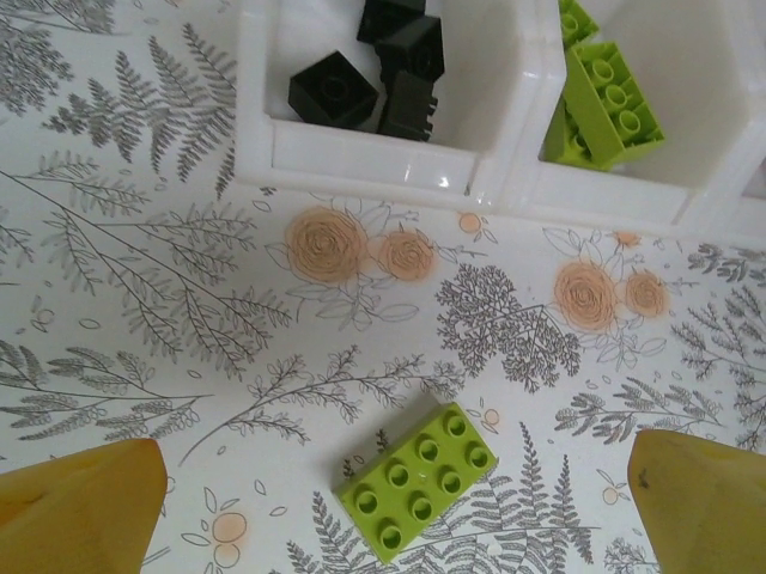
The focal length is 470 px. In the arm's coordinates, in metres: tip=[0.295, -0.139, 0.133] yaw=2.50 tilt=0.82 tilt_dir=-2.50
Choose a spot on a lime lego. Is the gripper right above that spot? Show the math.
Lime lego: pixel (419, 477)
Going straight down, the gripper lands at: (316, 453)
Error right in the image ≈ 0.040 m
Error up in the image ≈ -0.010 m
Image right, in the arm's axes = (cos(yaw), sin(yaw)) = (cos(2.50), sin(2.50)) = (-0.801, 0.598)
Image up, in the arm's axes = (-sin(yaw), cos(yaw)) = (-0.598, -0.801)
Move = error right · image right + error up · image up = 0.040 · (-0.801, 0.598) + (-0.010) · (-0.598, -0.801) = (-0.026, 0.032) m
Target = tip + move = (0.295, -0.139) + (-0.026, 0.032) = (0.269, -0.107) m
Length of the move = √((-0.026)² + 0.032²) = 0.041 m
Lined up (within 0.02 m)? 0.041 ≥ 0.02, so no
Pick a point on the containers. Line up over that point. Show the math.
Containers: pixel (359, 156)
Going straight down, the gripper lands at: (316, 453)
Error right in the image ≈ 0.008 m
Error up in the image ≈ 0.121 m
Image right, in the arm's axes = (cos(yaw), sin(yaw)) = (cos(2.50), sin(2.50)) = (-0.801, 0.598)
Image up, in the arm's axes = (-sin(yaw), cos(yaw)) = (-0.598, -0.801)
Move = error right · image right + error up · image up = 0.008 · (-0.801, 0.598) + 0.121 · (-0.598, -0.801) = (-0.079, -0.092) m
Target = tip + move = (0.295, -0.139) + (-0.079, -0.092) = (0.216, -0.231) m
Length of the move = √((-0.079)² + (-0.092)²) = 0.121 m
Lined up to begin with (within 0.02 m)? 0.121 ≥ 0.02, so no
